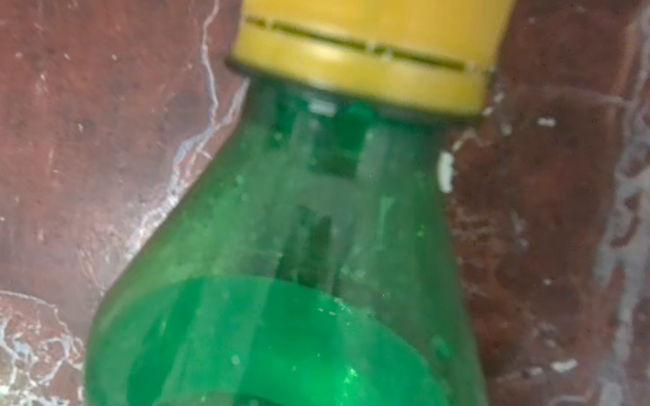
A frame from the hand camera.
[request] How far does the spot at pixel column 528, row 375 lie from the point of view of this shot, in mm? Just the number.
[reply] 113
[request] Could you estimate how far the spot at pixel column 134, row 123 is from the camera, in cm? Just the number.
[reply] 11.5
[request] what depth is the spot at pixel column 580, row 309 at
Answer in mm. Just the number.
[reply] 109
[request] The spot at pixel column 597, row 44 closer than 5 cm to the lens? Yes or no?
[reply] No.
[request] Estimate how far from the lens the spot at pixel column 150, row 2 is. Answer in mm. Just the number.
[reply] 109
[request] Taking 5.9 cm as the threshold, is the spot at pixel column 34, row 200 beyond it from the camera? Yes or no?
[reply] Yes.
